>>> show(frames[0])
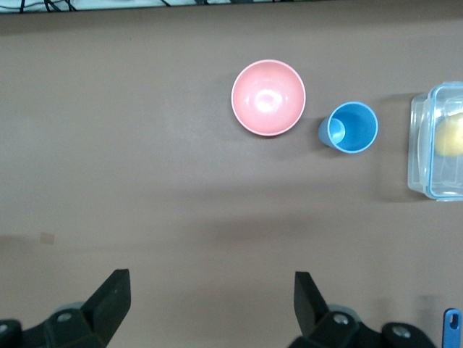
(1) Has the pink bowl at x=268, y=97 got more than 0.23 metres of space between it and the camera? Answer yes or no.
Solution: Yes
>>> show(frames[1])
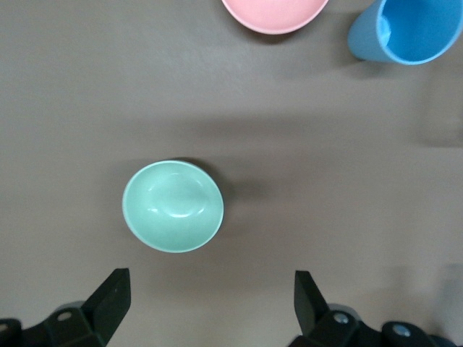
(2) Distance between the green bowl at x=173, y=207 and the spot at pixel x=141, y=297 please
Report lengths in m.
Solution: I'd say 0.187 metres.
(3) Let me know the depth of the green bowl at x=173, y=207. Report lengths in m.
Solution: Close to 0.429 metres.
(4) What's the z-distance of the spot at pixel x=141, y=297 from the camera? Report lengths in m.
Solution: Roughly 0.485 metres from the viewpoint.
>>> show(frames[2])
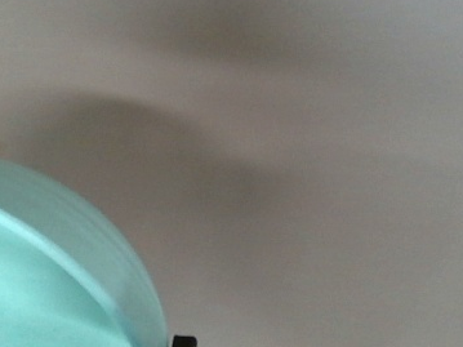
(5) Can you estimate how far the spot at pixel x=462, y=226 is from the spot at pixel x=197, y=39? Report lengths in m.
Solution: The distance is about 0.172 metres.
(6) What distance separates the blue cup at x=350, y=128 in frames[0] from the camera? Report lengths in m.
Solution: Depth: 0.538 metres.
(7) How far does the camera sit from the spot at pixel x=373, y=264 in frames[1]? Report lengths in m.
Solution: The spot at pixel x=373, y=264 in frames[1] sits about 0.469 metres away.
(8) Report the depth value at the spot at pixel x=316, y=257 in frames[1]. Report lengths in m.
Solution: Approximately 0.464 metres.
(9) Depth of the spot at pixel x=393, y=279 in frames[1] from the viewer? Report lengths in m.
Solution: That's 0.480 metres.
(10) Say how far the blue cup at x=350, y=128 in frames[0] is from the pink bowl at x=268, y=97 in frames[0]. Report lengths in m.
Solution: I get 0.172 metres.
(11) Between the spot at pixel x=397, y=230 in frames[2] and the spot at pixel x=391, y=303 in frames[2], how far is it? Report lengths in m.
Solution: I'd say 0.050 metres.
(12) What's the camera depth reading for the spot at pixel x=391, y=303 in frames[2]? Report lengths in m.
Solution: Approximately 0.299 metres.
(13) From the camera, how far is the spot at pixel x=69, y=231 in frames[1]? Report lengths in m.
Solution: It's roughly 0.444 metres from the lens.
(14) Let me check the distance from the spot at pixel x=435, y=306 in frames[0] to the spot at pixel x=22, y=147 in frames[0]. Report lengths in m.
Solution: I get 0.936 metres.
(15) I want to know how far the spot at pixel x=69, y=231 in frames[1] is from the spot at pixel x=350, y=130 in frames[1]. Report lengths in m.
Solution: Close to 0.459 metres.
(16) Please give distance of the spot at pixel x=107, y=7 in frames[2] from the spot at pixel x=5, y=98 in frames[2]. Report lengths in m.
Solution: Somewhere around 0.076 metres.
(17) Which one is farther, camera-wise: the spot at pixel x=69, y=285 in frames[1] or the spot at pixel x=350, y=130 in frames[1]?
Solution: The spot at pixel x=69, y=285 in frames[1] is farther.
